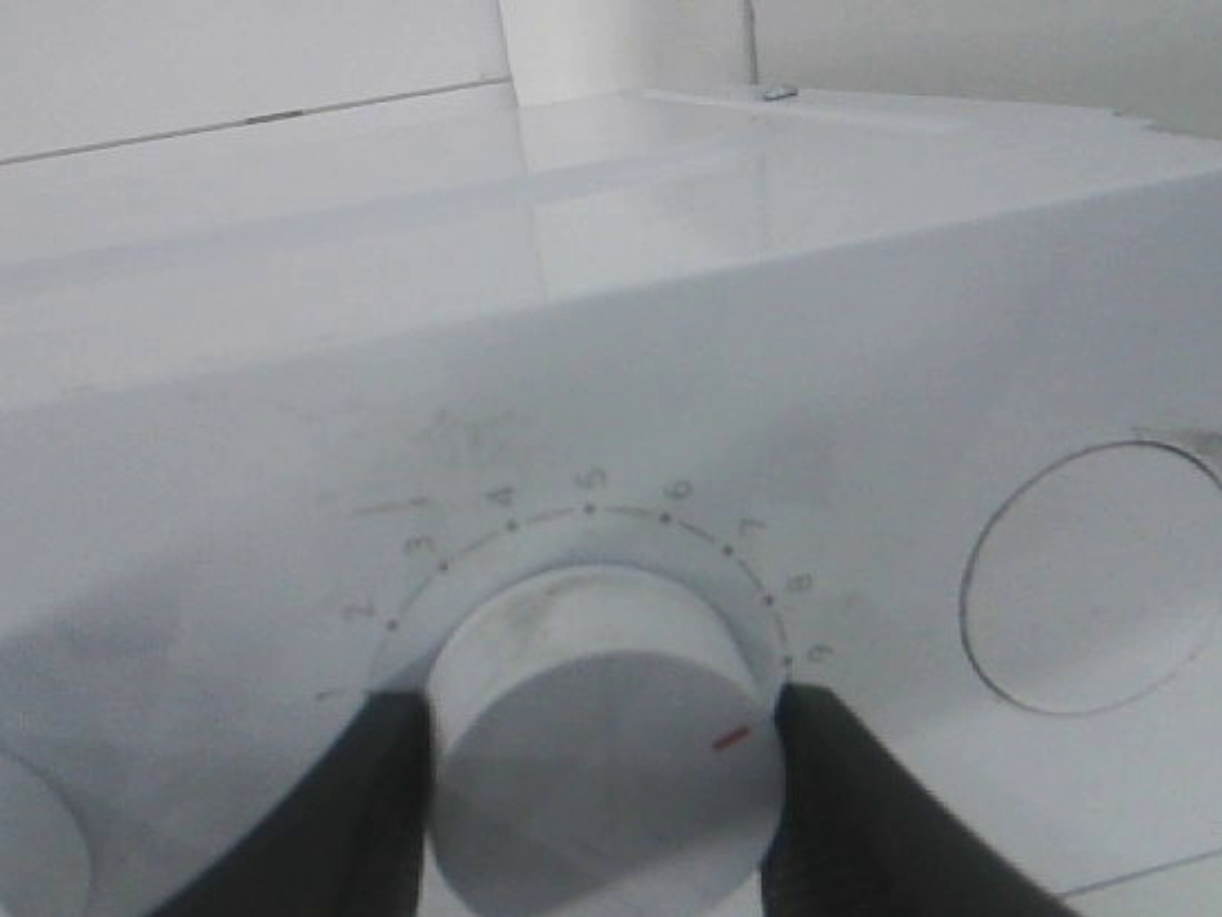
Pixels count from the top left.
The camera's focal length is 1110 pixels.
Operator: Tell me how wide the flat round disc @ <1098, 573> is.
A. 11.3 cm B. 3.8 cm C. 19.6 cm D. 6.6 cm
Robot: B
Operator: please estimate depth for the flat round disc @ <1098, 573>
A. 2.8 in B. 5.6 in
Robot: B
